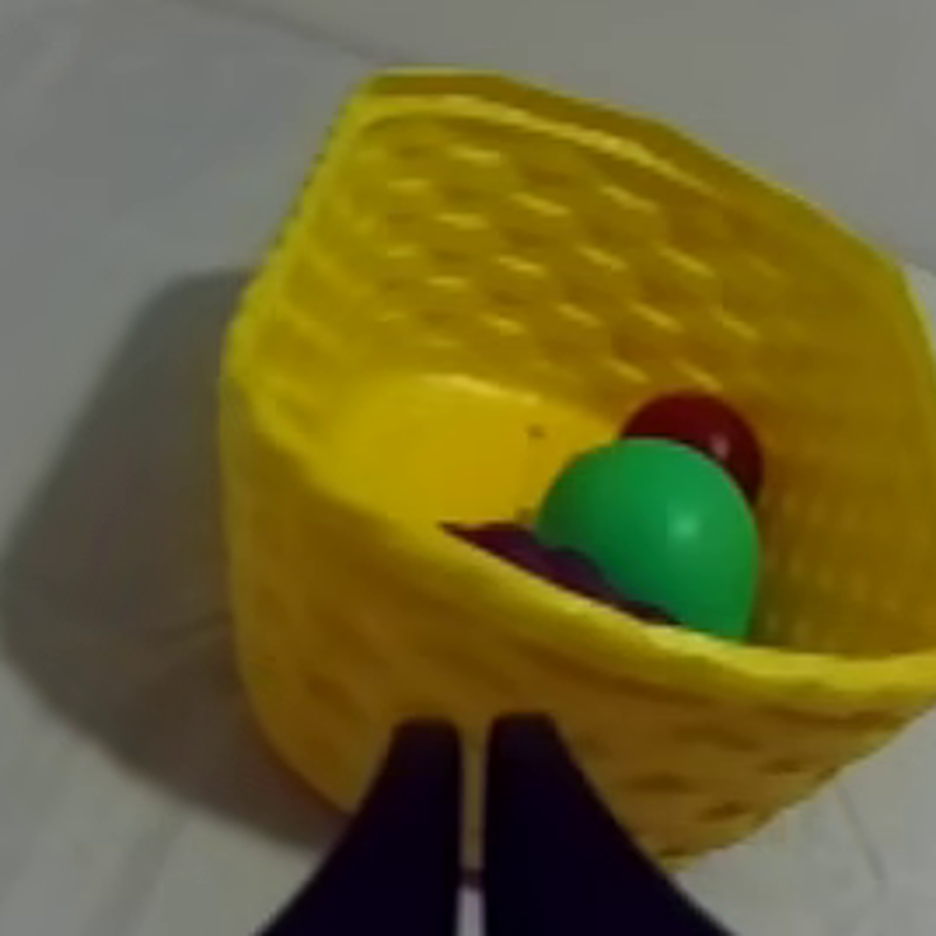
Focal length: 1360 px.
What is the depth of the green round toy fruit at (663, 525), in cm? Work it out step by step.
Real size ≈ 5.9 cm
Edges: (562, 470), (756, 575)
Size in the image = √((756 - 562)² + (575 - 470)²) = 221 px
Distance from the camera = focal length × real size / size in the image = 1360 × 5.9 / 221 = 36.3 cm
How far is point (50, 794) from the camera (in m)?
0.303
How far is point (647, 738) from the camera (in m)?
0.259
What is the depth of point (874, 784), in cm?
36.5
